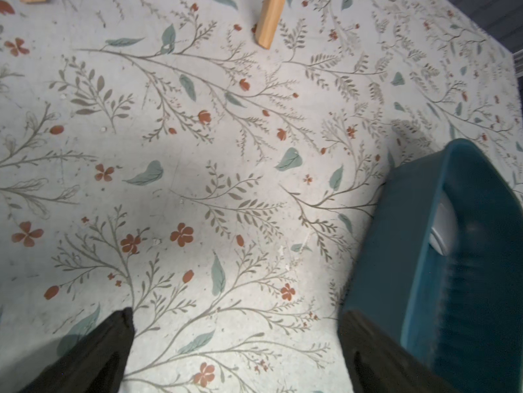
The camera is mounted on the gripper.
> left or right to line up w/ the mouse at (443, 228)?
Easy: right.
> Determine if the end effector, advanced 27 cm along its pointing direction, would still be short of the mouse at (443, 228). Reply YES or NO.
NO
